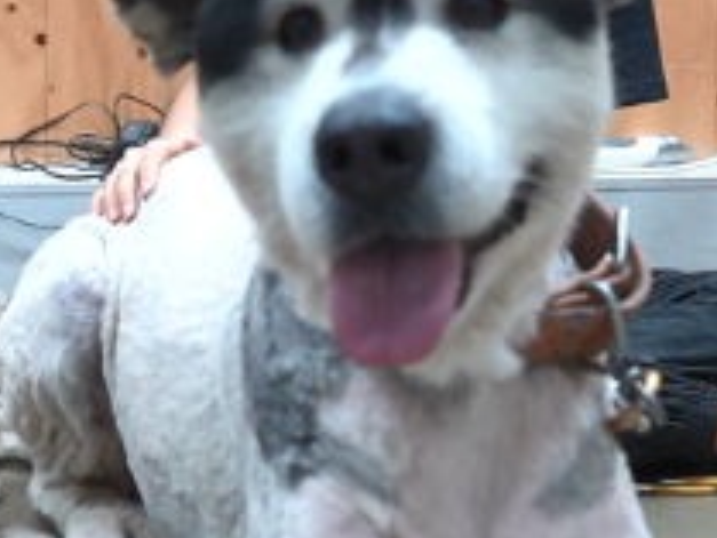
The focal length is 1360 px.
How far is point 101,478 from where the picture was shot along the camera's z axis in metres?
1.65

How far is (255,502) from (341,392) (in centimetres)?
14

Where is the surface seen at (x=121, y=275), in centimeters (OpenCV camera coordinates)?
(-25, 1, 146)

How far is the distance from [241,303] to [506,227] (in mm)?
337

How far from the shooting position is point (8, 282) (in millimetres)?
2604

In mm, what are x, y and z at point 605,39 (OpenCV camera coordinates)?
(160, -152, 924)

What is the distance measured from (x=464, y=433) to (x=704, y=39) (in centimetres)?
222

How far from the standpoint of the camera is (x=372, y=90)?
0.80m

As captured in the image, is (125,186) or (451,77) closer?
(451,77)

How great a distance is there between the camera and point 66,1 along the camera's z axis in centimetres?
283

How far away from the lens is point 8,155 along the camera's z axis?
9.28 feet

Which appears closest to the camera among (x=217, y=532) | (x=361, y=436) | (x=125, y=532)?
(x=361, y=436)

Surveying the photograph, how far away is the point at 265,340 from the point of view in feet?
3.46

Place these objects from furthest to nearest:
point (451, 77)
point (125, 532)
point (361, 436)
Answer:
point (125, 532) → point (361, 436) → point (451, 77)

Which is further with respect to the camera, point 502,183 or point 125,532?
point 125,532

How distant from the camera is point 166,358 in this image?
130 centimetres

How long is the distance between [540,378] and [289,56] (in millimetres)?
303

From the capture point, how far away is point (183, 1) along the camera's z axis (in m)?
1.00

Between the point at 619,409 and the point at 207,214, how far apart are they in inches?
17.9

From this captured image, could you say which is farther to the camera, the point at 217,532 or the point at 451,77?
the point at 217,532

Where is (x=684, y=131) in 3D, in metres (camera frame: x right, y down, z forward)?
(0.68, -0.30, 3.04)

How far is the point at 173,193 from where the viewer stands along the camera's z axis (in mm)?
1435

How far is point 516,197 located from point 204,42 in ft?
0.74
